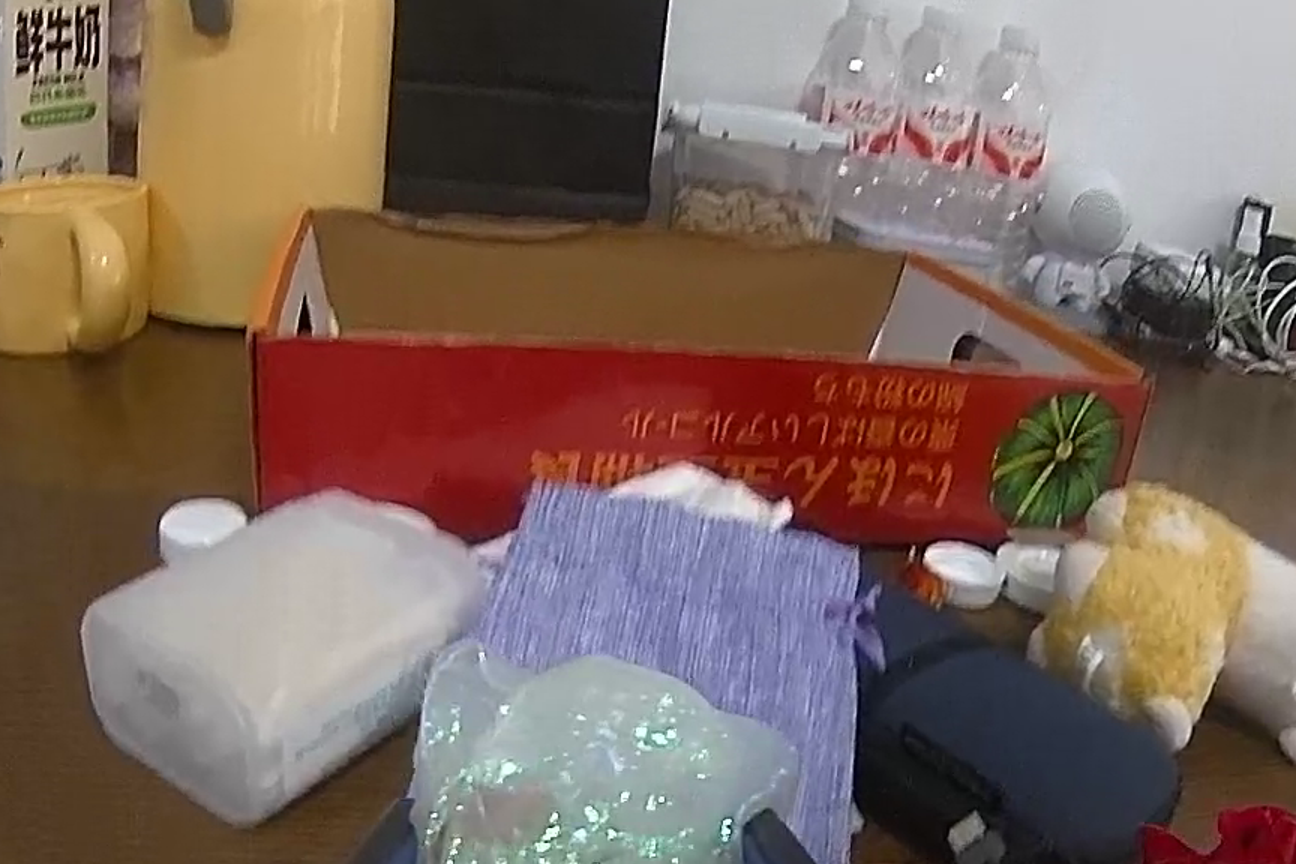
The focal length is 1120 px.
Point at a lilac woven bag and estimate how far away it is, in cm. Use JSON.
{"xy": [684, 602], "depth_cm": 28.3}
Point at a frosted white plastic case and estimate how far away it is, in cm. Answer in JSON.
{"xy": [279, 647], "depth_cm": 24.4}
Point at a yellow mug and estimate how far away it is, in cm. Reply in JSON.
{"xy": [62, 287], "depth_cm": 49.5}
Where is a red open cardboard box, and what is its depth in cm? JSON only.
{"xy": [699, 437], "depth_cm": 36.5}
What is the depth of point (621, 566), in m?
0.289
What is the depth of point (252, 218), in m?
0.545
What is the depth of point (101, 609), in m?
0.244
